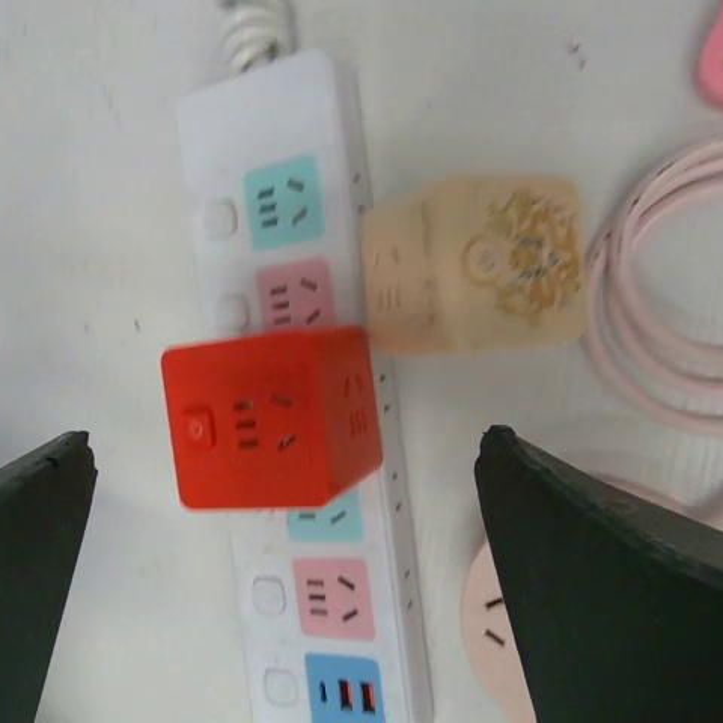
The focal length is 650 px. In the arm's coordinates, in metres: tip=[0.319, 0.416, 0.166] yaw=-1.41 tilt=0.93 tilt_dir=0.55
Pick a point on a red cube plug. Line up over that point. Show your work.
Red cube plug: pixel (270, 417)
Going straight down, the gripper lands at: (448, 392)
Offset right in the image ≈ -0.036 m
Offset up in the image ≈ -0.003 m
Image right, in the arm's axes = (cos(yaw), sin(yaw)) = (cos(-1.41), sin(-1.41)) = (0.160, -0.987)
Image up, in the arm's axes = (-sin(yaw), cos(yaw)) = (0.987, 0.160)
Move = offset right × image right + offset up × image up = -0.036 × (0.160, -0.987) + (-0.003) × (0.987, 0.160) = (-0.009, 0.035) m
Goal = tip + move = (0.319, 0.416) + (-0.009, 0.035) = (0.310, 0.451) m
Length of the move = √((-0.009)² + 0.035²) = 0.036 m
Lined up already (within 0.02 m)? 0.036 ≥ 0.02, so no
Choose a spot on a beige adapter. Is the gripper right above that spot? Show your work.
Beige adapter: pixel (472, 264)
Going straight down, the gripper lands at: (448, 392)
Offset right in the image ≈ 0.026 m
Offset up in the image ≈ 0.045 m
Image right, in the arm's axes = (cos(yaw), sin(yaw)) = (cos(-1.41), sin(-1.41)) = (0.160, -0.987)
Image up, in the arm's axes = (-sin(yaw), cos(yaw)) = (0.987, 0.160)
Move = offset right × image right + offset up × image up = 0.026 × (0.160, -0.987) + 0.045 × (0.987, 0.160) = (0.049, -0.018) m
Goal = tip + move = (0.319, 0.416) + (0.049, -0.018) = (0.368, 0.398) m
Length of the move = √(0.049² + (-0.018)²) = 0.052 m
Lined up (within 0.02 m)? 0.052 ≥ 0.02, so no
